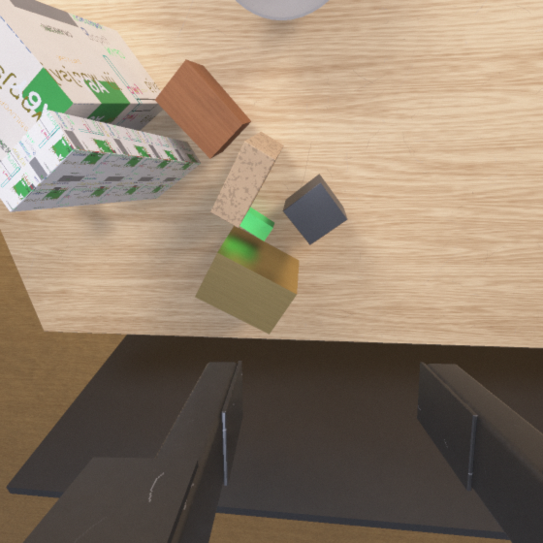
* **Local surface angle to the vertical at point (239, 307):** 90 deg
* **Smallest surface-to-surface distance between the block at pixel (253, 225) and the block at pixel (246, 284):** 10 mm
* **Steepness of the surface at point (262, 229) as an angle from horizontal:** 1 deg
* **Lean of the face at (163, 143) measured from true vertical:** 0 deg
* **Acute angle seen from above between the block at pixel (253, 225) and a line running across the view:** 32 deg
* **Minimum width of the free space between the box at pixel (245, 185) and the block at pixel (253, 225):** 13 mm
